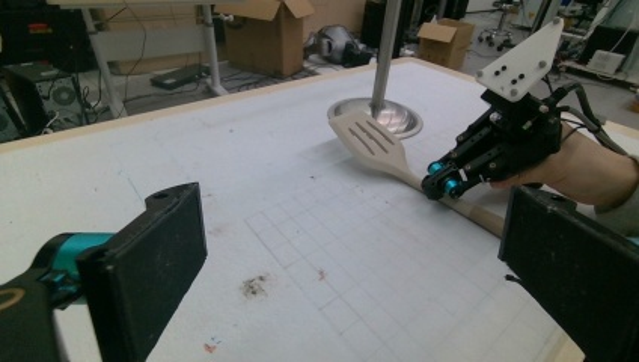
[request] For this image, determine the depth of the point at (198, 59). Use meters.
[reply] about 2.301 metres
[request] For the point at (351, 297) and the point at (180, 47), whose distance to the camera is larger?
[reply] the point at (180, 47)
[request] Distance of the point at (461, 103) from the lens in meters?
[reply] about 0.599 metres
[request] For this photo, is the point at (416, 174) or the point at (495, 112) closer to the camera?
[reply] the point at (495, 112)
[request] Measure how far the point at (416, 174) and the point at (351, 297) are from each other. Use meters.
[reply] about 0.199 metres
